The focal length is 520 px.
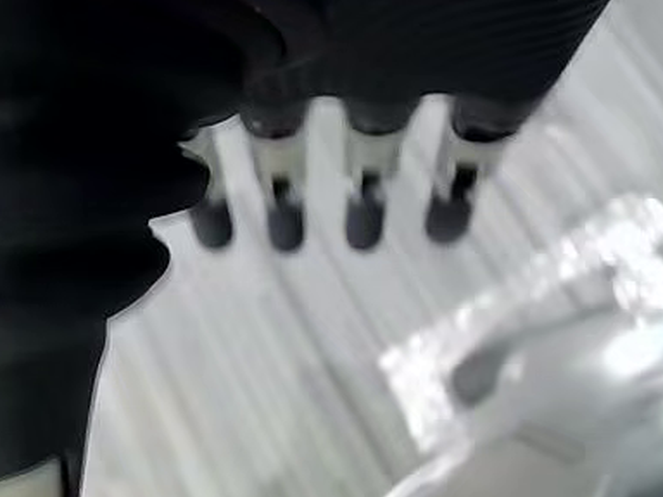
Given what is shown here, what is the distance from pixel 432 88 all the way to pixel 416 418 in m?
0.55

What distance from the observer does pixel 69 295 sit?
0.06m

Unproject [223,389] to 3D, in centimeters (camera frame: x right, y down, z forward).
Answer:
(-14.5, 19.0, 67.8)

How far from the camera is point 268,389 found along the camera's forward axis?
0.66 metres

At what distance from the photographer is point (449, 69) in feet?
0.33

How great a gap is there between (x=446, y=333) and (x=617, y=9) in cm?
37.5

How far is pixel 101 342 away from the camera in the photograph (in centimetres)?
7.3

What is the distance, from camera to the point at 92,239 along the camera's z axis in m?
0.06

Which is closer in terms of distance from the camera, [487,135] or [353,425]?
[487,135]

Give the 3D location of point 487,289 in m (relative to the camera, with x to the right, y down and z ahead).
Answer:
(0.171, 0.046, 0.585)

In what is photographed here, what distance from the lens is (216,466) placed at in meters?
0.68

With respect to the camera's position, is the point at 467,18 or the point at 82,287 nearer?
the point at 82,287

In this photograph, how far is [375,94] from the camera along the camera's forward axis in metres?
0.11

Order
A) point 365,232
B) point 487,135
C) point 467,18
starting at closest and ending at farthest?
point 467,18 → point 487,135 → point 365,232

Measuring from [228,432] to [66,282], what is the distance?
66.8 centimetres

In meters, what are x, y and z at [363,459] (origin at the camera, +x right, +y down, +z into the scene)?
(0.040, 0.260, 0.620)

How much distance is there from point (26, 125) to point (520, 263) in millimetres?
574

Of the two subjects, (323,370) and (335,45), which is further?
(323,370)

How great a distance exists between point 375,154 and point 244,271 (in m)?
0.54

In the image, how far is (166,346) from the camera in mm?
705

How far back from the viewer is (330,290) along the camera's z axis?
25.30 inches

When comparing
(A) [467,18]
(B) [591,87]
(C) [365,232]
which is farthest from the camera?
(B) [591,87]

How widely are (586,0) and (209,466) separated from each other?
2.333 ft
